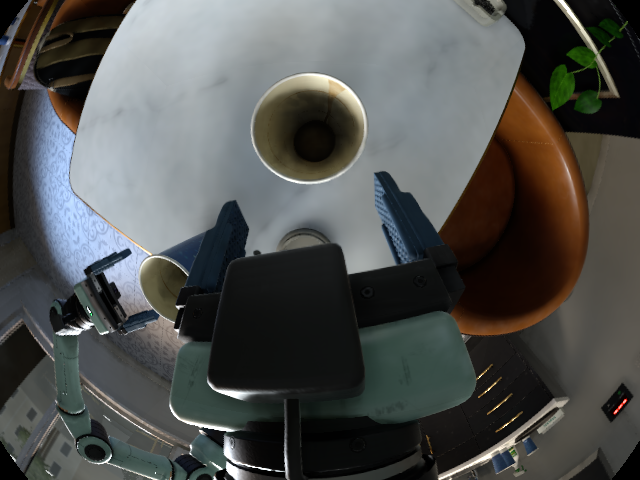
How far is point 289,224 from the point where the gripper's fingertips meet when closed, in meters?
0.191

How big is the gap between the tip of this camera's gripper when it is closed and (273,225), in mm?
198

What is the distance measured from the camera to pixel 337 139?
275 mm

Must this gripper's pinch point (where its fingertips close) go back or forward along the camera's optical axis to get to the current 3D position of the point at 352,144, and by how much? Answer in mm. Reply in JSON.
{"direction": "forward", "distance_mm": 36}

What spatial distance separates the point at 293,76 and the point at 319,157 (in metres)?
0.162

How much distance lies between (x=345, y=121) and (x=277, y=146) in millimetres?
74

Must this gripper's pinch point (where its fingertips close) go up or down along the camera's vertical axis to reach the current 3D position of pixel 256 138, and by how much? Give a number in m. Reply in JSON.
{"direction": "up", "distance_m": 0.053}

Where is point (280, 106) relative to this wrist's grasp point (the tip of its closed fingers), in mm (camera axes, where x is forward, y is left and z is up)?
(29, 28, 97)

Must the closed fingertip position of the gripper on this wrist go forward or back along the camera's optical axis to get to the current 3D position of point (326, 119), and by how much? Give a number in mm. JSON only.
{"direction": "forward", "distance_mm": 101}

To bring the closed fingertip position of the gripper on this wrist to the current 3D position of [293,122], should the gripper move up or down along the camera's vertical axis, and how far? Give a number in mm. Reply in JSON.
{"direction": "up", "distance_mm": 116}

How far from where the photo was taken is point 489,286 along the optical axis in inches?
23.10

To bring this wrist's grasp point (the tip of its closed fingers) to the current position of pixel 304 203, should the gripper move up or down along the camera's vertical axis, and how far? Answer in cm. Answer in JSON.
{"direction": "up", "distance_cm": 2.7}

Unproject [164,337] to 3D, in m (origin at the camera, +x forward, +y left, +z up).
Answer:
(1.435, 1.268, -0.795)

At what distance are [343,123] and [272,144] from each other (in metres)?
0.079

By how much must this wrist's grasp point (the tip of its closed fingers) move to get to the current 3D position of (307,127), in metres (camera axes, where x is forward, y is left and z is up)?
(0.133, 0.008, 0.129)

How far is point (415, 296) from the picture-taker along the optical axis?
0.211ft

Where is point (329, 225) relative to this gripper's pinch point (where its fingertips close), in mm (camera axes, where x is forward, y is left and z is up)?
(188, -24, -5)

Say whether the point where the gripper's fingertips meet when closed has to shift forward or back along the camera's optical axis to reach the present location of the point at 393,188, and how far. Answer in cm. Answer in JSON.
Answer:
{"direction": "back", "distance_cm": 3.1}

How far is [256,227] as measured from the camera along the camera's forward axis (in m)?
0.345

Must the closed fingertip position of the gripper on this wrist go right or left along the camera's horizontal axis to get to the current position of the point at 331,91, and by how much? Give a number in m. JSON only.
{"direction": "right", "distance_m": 0.019}
